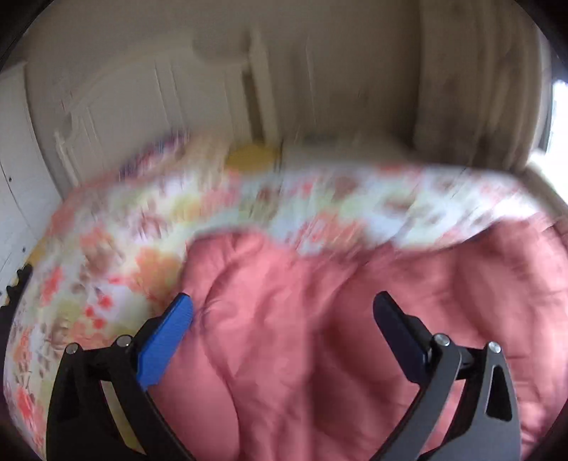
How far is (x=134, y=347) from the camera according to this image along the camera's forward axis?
6.1 centimetres

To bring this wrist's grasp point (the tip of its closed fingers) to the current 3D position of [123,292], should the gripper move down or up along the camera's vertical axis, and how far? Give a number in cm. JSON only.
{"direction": "down", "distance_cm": 3.4}

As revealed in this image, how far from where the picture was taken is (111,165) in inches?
39.45

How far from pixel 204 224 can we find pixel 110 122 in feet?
3.806

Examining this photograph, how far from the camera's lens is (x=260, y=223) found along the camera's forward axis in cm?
30.2

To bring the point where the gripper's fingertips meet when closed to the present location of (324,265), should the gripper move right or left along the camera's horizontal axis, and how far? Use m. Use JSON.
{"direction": "right", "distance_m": 0.042}

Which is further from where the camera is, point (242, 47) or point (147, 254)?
point (242, 47)

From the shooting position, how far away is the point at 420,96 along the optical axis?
61.5 centimetres

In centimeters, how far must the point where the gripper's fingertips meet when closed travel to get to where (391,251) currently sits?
14.3

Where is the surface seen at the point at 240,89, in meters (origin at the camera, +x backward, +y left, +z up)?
(-0.797, 0.184, 0.635)

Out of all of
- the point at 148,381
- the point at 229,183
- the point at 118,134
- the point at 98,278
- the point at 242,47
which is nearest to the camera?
the point at 148,381

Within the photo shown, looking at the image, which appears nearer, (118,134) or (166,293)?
(166,293)

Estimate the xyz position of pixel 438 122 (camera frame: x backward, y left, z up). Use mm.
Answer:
(-593, -599, 426)

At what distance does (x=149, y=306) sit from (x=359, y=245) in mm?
256

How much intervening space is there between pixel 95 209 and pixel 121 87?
0.938 m

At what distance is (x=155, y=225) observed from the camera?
28.1cm

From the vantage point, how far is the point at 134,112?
81.3cm

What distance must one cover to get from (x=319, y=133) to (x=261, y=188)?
0.737m

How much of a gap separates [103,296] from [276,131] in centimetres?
94.0

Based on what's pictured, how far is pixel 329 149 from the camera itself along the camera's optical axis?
824 millimetres

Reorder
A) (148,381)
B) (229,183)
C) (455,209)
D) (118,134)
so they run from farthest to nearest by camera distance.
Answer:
(118,134)
(229,183)
(455,209)
(148,381)

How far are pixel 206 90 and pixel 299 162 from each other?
55.9cm

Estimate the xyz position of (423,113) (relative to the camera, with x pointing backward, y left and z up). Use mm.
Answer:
(-630, -558, 472)

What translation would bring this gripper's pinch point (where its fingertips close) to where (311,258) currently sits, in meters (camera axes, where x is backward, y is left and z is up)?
(-0.096, -0.031, 0.008)

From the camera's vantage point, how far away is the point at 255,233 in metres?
0.235

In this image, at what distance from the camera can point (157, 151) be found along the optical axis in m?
0.693
